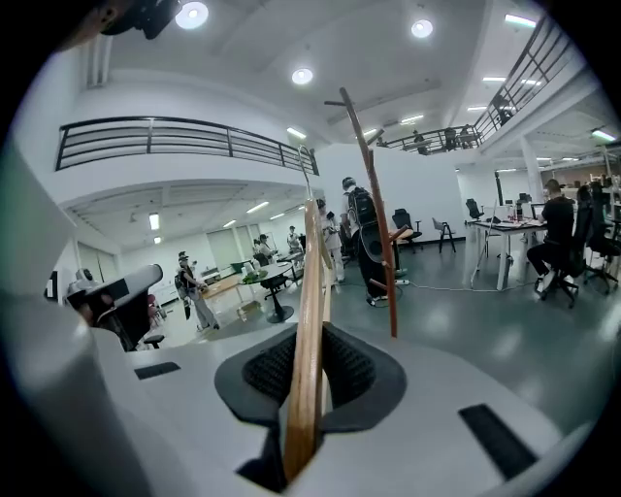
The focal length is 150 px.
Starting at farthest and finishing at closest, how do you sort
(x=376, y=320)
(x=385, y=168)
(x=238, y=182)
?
(x=385, y=168) → (x=238, y=182) → (x=376, y=320)

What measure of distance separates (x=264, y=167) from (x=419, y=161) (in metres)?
4.380

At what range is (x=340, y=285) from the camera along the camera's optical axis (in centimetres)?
304.8

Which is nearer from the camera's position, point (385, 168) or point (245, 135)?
point (245, 135)

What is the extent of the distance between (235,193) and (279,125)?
3088mm

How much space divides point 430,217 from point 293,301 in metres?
4.438

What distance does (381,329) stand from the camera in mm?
1539

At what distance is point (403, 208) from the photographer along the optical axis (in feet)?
13.118

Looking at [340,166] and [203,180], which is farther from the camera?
[340,166]

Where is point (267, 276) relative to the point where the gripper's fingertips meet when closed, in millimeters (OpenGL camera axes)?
(-608, -302, -1797)

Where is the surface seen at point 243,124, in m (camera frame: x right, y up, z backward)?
(-1.862, 3.326, -2.981)

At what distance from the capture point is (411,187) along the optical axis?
12.222ft

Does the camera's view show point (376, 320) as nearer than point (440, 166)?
Yes

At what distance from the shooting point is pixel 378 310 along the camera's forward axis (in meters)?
1.899

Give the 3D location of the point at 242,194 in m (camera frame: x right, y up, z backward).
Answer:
(-1.917, 1.489, -3.600)

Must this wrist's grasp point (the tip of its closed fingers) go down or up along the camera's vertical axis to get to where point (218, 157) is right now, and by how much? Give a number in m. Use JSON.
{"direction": "up", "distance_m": 1.810}

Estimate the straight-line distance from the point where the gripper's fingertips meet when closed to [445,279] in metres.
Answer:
2.911

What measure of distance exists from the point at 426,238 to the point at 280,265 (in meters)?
4.291

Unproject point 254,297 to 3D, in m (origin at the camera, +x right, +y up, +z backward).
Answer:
(-1.435, -1.175, -3.374)

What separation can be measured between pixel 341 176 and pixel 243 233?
20.938 feet

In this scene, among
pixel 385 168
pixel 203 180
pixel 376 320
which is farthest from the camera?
pixel 385 168

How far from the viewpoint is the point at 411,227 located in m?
3.957

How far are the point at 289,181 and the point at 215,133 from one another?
2.160 m

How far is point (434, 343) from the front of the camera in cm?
104.1

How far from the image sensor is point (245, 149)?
2.945 meters

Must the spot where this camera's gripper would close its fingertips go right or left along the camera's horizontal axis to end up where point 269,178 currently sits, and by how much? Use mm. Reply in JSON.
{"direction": "left", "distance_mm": 1047}

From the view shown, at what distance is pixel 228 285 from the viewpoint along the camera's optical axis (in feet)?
9.670
